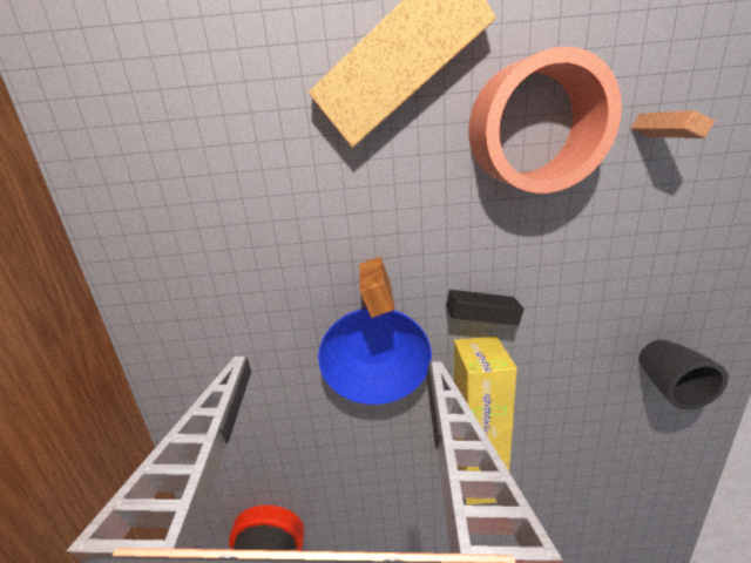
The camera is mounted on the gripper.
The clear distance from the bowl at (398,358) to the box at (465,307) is 2.8 cm.
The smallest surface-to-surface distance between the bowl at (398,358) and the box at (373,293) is 0.5 cm.
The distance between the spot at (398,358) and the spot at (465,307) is 8.8 cm.
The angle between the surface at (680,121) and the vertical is 1°.
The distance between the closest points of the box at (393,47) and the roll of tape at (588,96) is 3.1 cm.
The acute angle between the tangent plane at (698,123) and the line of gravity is 90°.
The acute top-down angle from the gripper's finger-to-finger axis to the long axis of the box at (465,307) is 6°.
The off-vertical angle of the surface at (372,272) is 0°.
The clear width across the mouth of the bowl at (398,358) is 10.2 cm.
